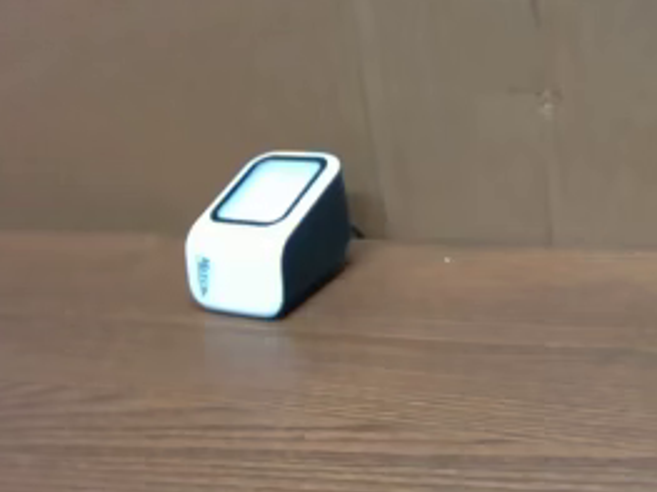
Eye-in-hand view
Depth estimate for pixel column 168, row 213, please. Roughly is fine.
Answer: 33 inches, roughly.
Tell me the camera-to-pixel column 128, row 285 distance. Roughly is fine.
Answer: Close to 28 inches.
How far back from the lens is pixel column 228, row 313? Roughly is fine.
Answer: Roughly 25 inches.
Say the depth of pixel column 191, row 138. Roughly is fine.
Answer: It's roughly 31 inches from the lens.
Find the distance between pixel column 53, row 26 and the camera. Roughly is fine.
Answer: It's 32 inches away.
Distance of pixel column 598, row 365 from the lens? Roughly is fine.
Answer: Roughly 18 inches.
